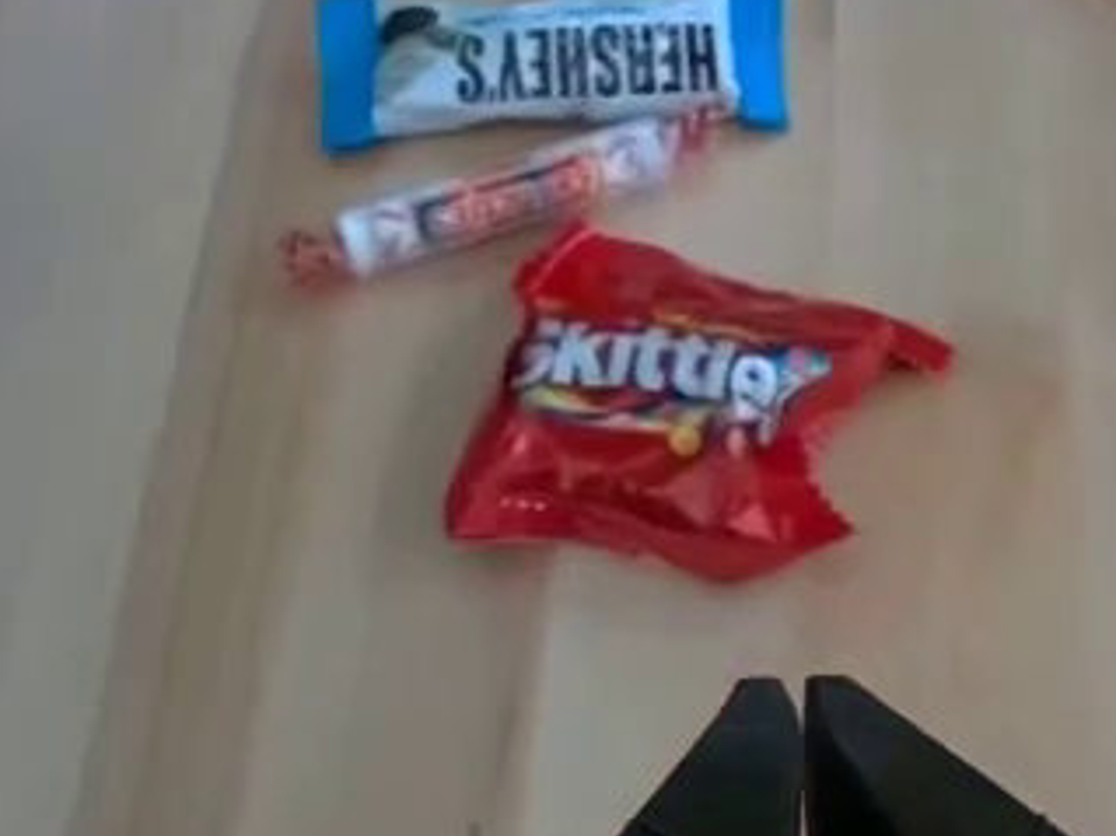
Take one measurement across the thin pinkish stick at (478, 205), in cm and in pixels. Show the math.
Actual size ~ 8.4 cm
Edges: (284, 265), (709, 135)
Apparent size = sqrt((709 - 284)**2 + (265 - 135)**2) = 444 px
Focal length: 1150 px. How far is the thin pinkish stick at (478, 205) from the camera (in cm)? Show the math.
Distance from the camera = focal length * actual size / apparent size = 1150 * 8.4 / 444 = 21.8 cm
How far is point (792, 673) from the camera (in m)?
0.184
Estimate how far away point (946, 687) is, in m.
0.183
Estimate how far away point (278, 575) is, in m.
0.191
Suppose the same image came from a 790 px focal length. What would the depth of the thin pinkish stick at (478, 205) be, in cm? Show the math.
Distance from the camera = focal length * actual size / apparent size = 790 * 8.4 / 444 = 14.9 cm
